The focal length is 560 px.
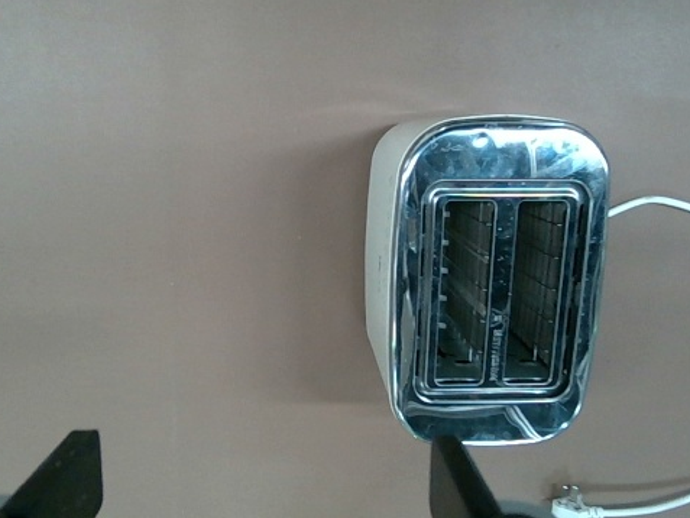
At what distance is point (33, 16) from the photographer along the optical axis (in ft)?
1.658

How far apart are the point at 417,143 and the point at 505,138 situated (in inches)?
2.36

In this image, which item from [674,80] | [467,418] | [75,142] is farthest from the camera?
[674,80]

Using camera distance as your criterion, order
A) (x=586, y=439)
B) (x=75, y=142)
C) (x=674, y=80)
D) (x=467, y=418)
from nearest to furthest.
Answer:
(x=467, y=418) → (x=75, y=142) → (x=674, y=80) → (x=586, y=439)

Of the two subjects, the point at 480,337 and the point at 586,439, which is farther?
the point at 586,439

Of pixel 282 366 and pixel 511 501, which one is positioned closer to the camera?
pixel 282 366

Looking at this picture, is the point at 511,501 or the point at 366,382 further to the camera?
the point at 511,501

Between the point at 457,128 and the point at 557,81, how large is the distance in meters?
0.237

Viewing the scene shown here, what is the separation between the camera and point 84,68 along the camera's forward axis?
520 millimetres

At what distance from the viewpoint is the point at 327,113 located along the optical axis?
0.550 metres

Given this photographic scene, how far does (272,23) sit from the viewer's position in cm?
52.6

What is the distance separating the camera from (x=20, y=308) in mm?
569

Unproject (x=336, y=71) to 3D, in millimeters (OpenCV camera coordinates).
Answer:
(-9, -183, 542)

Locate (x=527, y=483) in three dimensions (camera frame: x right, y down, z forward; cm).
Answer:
(21.0, 26.0, 66.6)

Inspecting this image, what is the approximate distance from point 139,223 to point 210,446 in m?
0.261

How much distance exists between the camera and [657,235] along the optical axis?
60.8cm

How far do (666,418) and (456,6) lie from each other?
510 mm

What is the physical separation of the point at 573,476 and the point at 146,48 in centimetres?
65.9

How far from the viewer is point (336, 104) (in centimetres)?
54.9

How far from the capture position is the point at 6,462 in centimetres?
60.8

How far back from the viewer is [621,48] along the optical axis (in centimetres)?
56.0

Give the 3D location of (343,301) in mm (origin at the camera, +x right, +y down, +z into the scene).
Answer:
(-2, 45, 597)

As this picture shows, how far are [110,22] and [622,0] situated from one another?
19.48 inches
